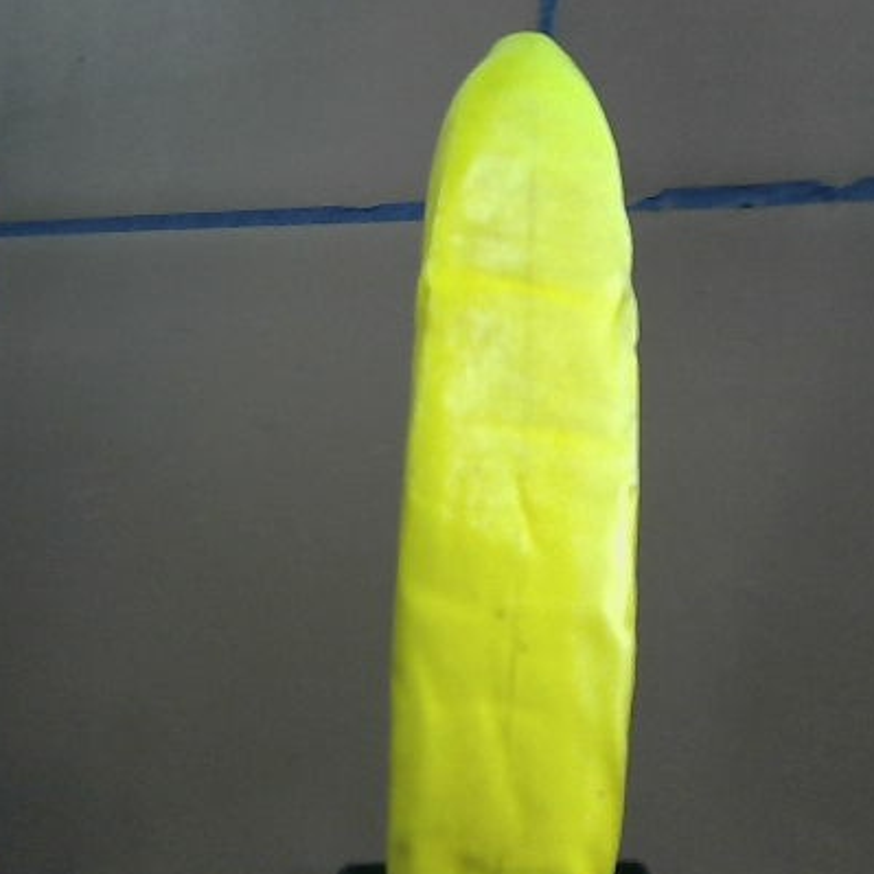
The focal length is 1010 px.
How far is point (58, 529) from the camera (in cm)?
61.2
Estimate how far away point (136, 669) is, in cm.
56.8
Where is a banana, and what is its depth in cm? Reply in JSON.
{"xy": [520, 507], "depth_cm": 12.9}
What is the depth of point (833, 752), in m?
0.388
